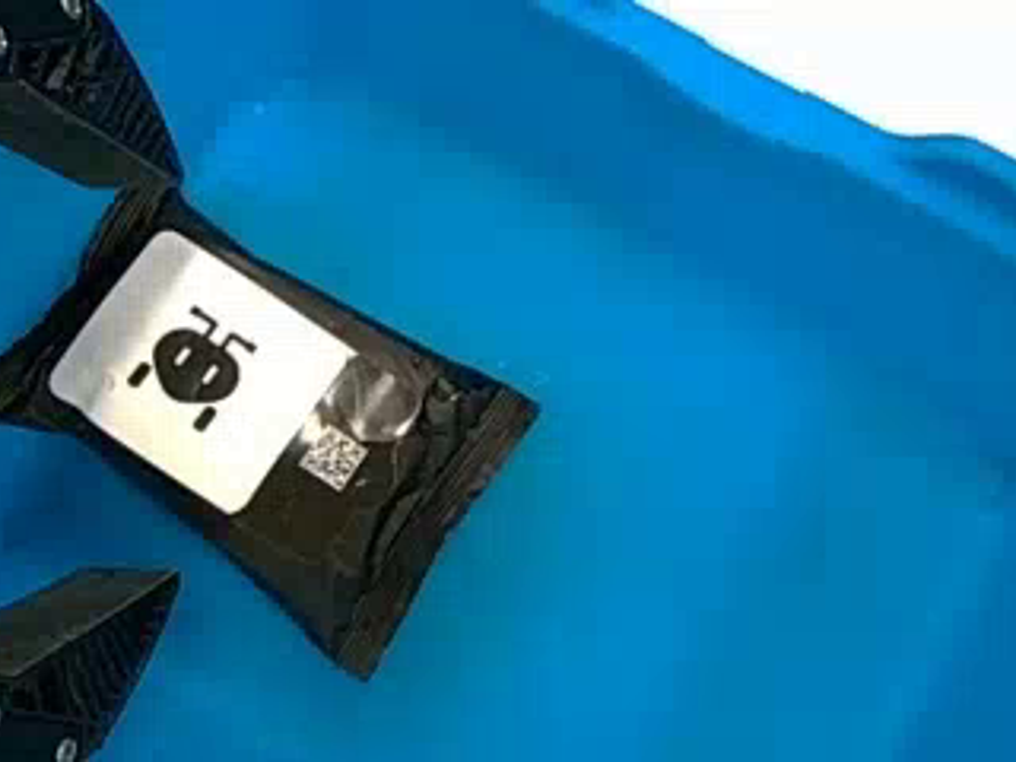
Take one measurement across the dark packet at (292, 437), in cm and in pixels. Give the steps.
True size ≈ 12.9 cm
Edges: (69, 288), (444, 539)
Apparent size = √((444 − 69)² + (539 − 288)²) = 451 px
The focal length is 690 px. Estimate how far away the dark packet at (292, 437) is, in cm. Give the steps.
Depth = focal length × true size ÷ apparent size = 690 × 12.9 ÷ 451 = 19.7 cm
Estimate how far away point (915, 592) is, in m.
0.199
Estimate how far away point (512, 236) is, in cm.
22.0
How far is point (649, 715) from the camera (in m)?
0.195
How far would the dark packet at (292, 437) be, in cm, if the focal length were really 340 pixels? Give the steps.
Depth = focal length × true size ÷ apparent size = 340 × 12.9 ÷ 451 = 9.7 cm
